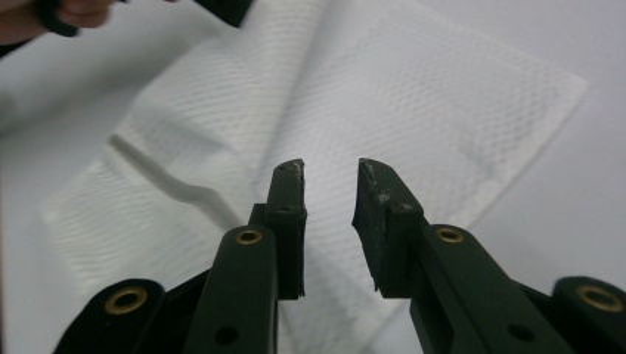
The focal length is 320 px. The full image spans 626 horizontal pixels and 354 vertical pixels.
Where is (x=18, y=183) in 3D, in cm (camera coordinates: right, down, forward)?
(-24.2, 0.5, 26.2)

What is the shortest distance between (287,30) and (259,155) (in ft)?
0.446

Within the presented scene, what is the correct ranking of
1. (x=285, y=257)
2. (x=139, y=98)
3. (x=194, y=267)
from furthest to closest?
(x=139, y=98) → (x=194, y=267) → (x=285, y=257)

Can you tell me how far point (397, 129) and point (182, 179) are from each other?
15.4 centimetres

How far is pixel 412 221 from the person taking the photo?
0.077 m

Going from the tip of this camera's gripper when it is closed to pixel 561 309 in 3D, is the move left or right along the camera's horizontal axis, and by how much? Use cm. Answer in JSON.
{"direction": "right", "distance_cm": 3.8}

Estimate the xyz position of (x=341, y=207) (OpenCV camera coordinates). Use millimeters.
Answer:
(18, 18, 194)

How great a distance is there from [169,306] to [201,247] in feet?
0.483

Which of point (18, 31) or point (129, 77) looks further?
point (129, 77)

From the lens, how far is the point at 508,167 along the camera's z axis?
18.6 cm

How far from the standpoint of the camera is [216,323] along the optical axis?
49mm

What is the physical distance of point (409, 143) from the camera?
0.678 ft

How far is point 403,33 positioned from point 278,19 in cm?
11.7

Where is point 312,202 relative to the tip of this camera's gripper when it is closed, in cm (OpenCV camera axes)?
(-0.9, 0.7, 8.6)

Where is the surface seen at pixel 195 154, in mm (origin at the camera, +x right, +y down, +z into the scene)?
(-86, -18, 237)

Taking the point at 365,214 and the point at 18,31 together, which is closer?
the point at 365,214

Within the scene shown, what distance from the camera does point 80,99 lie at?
299 millimetres

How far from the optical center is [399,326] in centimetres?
15.8

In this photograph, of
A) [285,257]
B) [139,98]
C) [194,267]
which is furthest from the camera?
[139,98]

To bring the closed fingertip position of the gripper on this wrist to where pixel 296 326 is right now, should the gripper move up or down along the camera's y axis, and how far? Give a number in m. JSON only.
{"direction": "down", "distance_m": 0.070}

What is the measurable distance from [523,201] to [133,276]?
0.235 m

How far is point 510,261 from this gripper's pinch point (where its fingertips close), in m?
0.110

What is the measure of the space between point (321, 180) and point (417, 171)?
59 millimetres

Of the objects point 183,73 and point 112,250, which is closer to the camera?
point 112,250

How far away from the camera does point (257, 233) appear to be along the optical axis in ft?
0.238

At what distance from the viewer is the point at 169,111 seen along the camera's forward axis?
26.6cm

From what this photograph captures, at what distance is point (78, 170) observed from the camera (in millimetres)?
254
